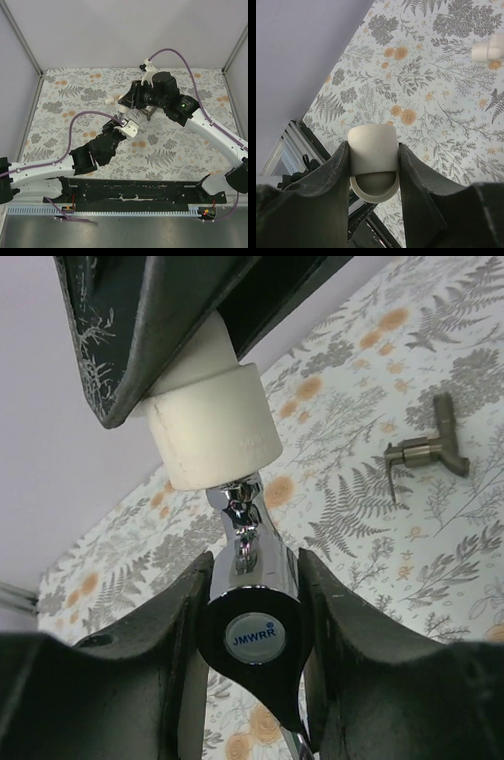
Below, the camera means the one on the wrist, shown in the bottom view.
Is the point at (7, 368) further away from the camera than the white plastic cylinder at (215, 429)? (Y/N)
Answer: Y.
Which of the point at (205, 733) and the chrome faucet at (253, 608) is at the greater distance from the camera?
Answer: The point at (205, 733) is further away.
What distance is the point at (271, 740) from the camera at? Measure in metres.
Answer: It's about 0.377m away.
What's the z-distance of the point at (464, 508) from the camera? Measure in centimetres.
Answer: Looks like 37.6cm.
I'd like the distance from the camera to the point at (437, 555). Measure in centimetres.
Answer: That's 37.0cm.
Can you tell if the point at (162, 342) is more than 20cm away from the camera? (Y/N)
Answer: N.
